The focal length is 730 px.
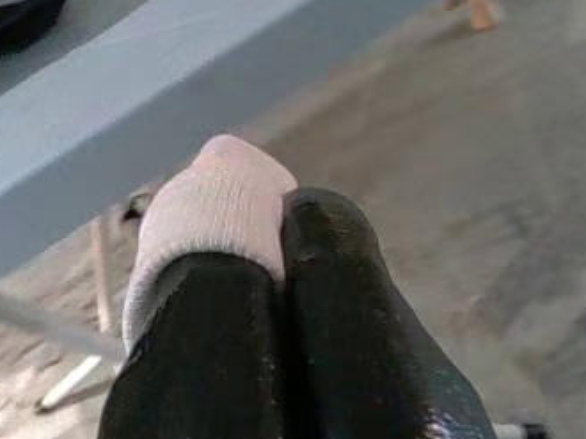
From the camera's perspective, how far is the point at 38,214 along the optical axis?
0.36 m

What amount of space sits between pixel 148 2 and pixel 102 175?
135 mm

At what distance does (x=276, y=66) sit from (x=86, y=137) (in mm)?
107

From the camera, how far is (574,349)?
944 millimetres

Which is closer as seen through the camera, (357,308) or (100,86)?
(357,308)

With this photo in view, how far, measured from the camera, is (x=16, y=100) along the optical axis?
1.347 feet

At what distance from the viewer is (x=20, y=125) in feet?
1.27

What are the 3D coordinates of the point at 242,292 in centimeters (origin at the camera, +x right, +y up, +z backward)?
(-0.5, -0.7, -6.8)

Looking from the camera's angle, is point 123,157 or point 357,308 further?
point 123,157

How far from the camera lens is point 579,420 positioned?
0.89 m

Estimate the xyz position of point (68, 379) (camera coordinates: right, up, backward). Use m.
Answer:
(-0.363, -0.258, -1.133)

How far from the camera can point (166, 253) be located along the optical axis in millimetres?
76

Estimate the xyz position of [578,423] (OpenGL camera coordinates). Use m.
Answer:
(0.335, -0.241, -0.893)

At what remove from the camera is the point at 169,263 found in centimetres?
7.4

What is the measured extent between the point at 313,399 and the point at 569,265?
40.46 inches

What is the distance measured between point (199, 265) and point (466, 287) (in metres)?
1.02

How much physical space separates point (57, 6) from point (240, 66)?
17.0cm

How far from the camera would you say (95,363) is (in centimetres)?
111.5

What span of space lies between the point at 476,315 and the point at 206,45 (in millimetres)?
747

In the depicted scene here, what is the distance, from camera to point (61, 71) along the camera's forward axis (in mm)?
415
